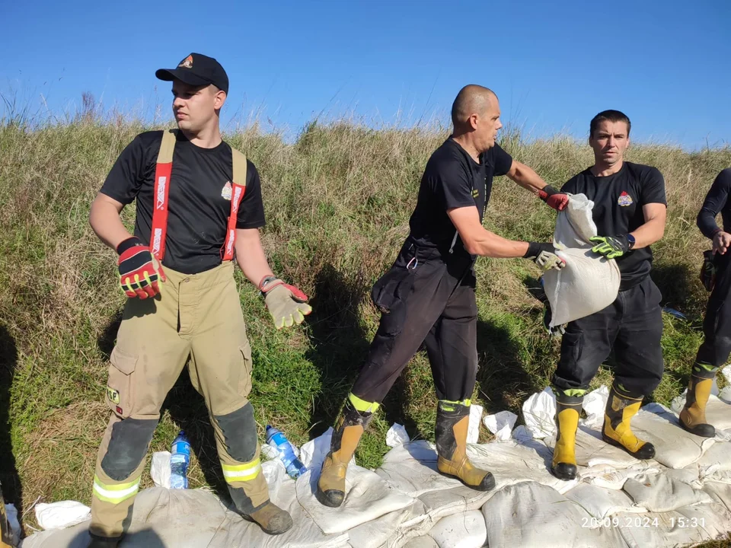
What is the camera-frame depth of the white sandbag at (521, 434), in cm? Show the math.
Edges: (511, 434), (532, 434)
Real size across the line of sight ≈ 15.0 cm
Apparent size = 532 - 511 = 21 px
Focal length ≈ 540 px
Distance from the camera = focal length × real size / apparent size = 540 × 15.0 / 21 = 385.7 cm
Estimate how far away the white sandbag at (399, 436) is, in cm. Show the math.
Edges: (395, 422), (395, 447)
Real size across the line of sight ≈ 16.4 cm
Apparent size = 447 - 422 = 25 px
Distance from the camera = focal length × real size / apparent size = 540 × 16.4 / 25 = 354.2 cm
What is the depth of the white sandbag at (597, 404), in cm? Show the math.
Edges: (602, 385), (592, 428)
Real size across the line of sight ≈ 34.1 cm
Apparent size = √((602 - 592)² + (428 - 385)²) = 44 px
Distance from the camera = focal length × real size / apparent size = 540 × 34.1 / 44 = 418.5 cm
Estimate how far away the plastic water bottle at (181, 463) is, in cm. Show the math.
Edges: (181, 430), (177, 489)
Real size across the line of sight ≈ 34.3 cm
Apparent size = √((181 - 177)² + (489 - 430)²) = 59 px
Distance from the camera = focal length × real size / apparent size = 540 × 34.3 / 59 = 313.9 cm
